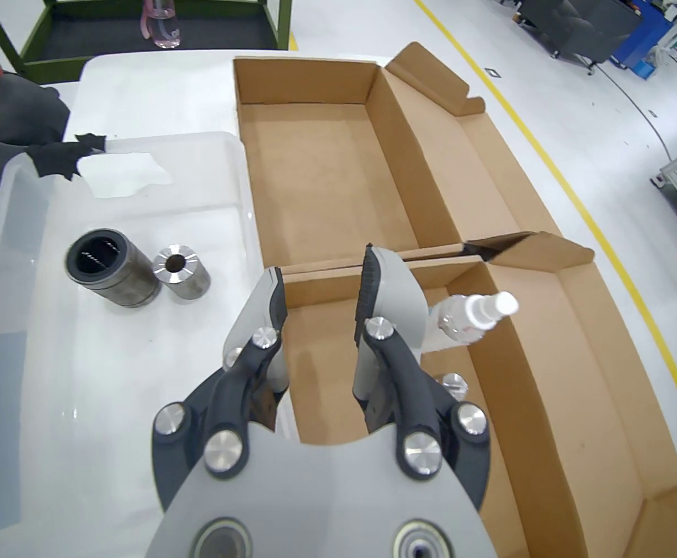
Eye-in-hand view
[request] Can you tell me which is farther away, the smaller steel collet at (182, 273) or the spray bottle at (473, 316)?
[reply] smaller steel collet
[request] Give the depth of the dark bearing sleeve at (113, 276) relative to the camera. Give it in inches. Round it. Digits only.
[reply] 8
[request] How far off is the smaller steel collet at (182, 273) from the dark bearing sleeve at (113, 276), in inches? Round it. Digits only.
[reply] 2
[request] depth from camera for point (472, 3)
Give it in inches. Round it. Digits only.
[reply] 96
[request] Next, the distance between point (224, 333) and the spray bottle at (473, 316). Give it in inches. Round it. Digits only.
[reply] 9
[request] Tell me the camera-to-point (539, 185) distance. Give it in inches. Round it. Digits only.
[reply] 55
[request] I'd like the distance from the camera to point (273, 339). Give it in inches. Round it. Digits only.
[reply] 3
